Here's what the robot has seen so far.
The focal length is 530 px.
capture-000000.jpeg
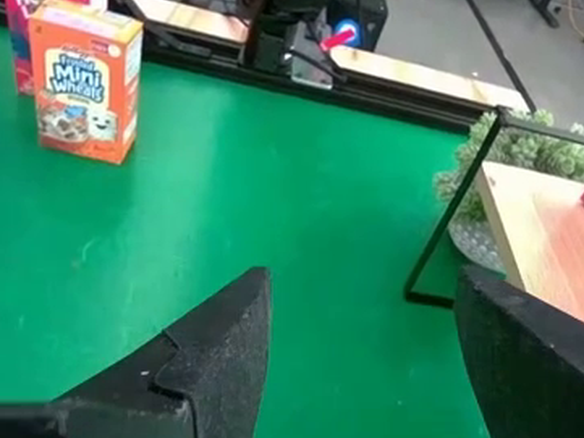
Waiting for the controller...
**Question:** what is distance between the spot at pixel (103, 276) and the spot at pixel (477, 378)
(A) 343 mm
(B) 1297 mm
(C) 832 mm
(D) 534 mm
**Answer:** (A)

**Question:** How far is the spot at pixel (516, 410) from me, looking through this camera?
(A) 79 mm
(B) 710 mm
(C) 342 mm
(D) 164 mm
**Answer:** (A)

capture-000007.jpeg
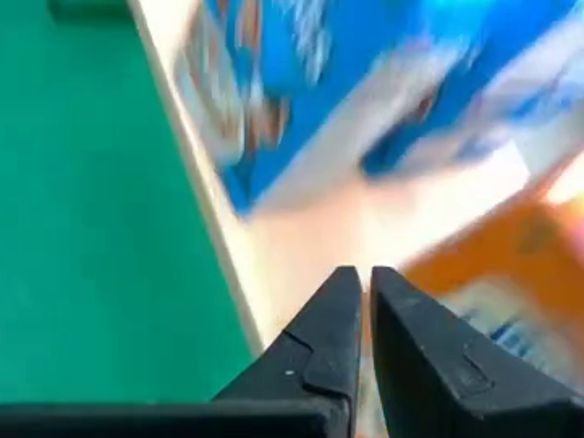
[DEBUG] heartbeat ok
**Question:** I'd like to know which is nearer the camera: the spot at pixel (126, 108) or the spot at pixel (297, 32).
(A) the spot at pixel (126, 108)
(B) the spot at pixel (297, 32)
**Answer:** (B)

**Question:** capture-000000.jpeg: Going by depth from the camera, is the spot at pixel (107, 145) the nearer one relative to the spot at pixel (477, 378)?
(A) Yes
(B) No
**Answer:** (B)

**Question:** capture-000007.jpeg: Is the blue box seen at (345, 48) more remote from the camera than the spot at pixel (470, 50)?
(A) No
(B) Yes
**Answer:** (A)

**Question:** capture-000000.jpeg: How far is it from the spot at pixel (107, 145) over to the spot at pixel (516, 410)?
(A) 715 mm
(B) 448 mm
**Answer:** (B)

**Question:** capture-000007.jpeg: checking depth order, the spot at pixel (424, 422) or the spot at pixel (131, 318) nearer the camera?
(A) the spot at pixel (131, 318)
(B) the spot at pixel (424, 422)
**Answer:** (B)

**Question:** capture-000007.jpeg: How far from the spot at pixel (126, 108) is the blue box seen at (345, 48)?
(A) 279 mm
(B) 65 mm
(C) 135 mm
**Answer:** (A)

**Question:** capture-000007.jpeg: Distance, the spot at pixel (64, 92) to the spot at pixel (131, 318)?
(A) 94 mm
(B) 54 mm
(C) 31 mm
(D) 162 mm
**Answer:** (D)

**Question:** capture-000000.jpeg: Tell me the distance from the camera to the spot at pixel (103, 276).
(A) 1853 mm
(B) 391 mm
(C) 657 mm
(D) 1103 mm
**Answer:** (B)

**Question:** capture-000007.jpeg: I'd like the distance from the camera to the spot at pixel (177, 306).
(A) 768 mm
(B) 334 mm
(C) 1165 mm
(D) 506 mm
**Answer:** (B)

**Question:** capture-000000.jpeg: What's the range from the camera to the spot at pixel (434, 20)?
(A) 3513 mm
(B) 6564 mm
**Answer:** (A)

